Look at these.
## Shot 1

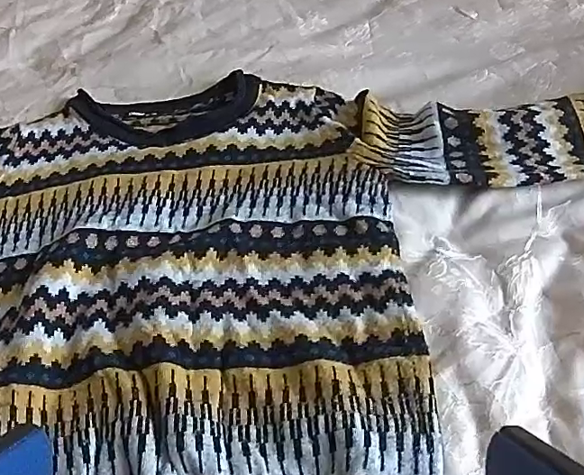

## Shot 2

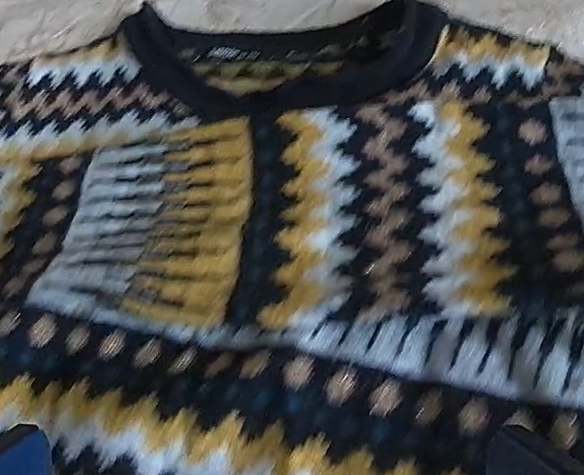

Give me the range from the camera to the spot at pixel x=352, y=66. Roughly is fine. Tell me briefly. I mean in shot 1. Roughly 738 millimetres from the viewpoint.
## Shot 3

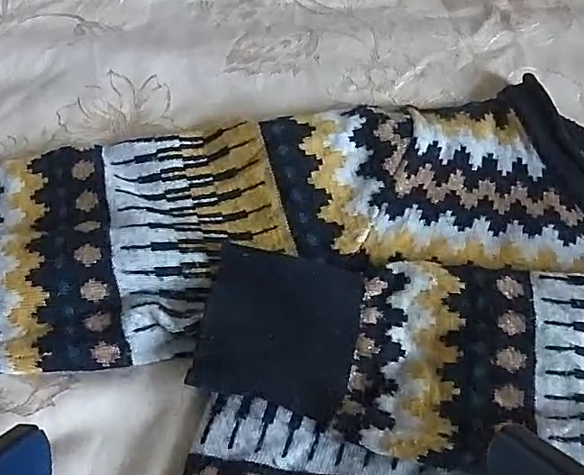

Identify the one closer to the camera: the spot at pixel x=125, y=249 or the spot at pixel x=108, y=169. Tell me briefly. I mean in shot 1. That would be the spot at pixel x=125, y=249.
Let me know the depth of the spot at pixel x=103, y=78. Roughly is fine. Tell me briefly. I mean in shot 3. The camera is 388 millimetres from the spot at pixel x=103, y=78.
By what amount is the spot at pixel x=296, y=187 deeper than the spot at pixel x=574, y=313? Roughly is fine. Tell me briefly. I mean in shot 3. The spot at pixel x=296, y=187 is 44 millimetres farther back.
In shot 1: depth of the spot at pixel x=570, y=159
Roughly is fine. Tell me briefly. About 594 millimetres.
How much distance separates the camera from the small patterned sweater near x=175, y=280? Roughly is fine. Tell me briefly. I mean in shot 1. I'd estimate 500 millimetres.
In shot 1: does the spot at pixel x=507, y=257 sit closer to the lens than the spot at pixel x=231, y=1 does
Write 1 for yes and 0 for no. 1
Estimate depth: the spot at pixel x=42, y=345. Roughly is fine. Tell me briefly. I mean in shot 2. The camera is 277 millimetres from the spot at pixel x=42, y=345.
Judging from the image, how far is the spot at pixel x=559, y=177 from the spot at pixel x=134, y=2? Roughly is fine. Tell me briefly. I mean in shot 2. Roughly 313 millimetres in a straight line.
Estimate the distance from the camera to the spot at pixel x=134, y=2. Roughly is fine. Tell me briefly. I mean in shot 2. I'd estimate 447 millimetres.
